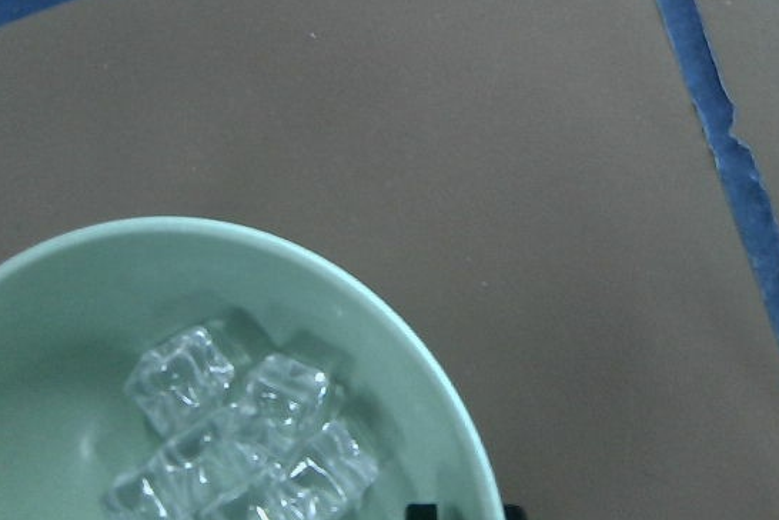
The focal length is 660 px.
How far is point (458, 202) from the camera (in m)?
0.180
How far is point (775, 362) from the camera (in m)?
0.167
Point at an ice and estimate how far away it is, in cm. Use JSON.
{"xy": [179, 382], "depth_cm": 17.2}
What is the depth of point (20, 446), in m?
0.165
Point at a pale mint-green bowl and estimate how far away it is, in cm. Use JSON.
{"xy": [49, 333], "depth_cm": 15.7}
